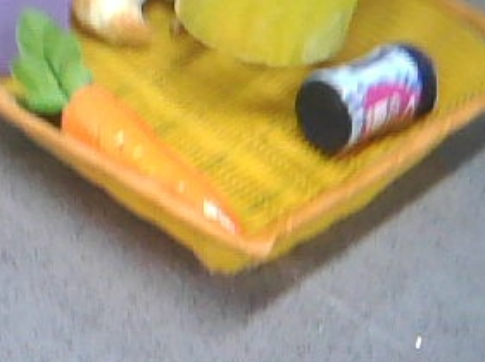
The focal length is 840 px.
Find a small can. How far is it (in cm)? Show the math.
Position in the image: (368, 97)
Edges: (299, 123), (433, 67)
Size in the image = √((433 − 299)² + (123 − 67)²) = 145 px
Physical size ≈ 8.8 cm
Distance from the camera = focal length × physical size / size in the image = 840 × 8.8 / 145 = 51.0 cm
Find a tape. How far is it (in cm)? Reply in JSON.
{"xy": [258, 12], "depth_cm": 49.1}
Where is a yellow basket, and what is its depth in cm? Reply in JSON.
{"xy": [223, 111], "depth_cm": 55.8}
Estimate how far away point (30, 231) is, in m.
0.477
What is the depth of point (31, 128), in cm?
44.0
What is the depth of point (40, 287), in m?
0.447
